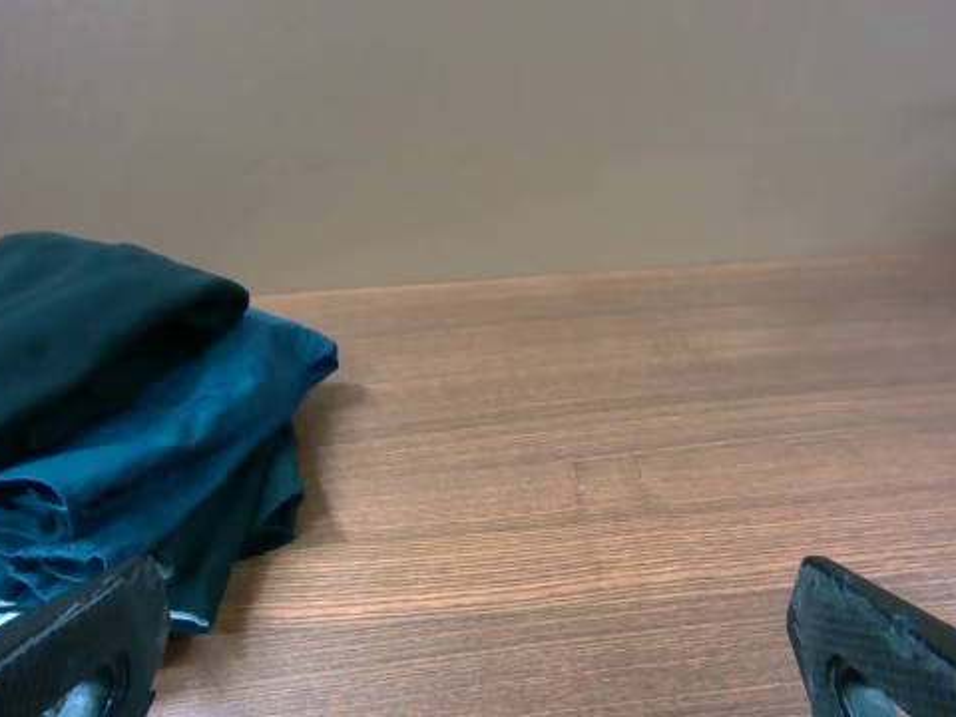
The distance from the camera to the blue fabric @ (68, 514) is 23.4 centimeters.
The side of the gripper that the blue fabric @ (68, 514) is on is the left.
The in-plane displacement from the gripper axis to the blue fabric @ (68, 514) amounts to 15.1 centimeters left and 8.1 centimeters down.
